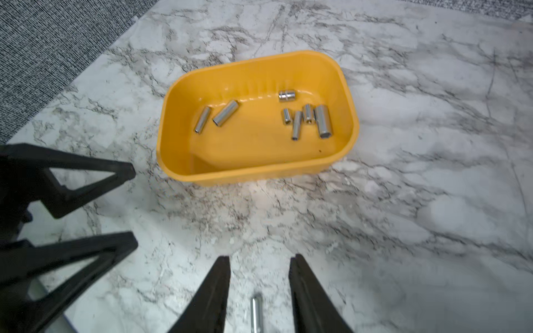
With respect to the fingers, the small socket at (286, 113) is located on the right.
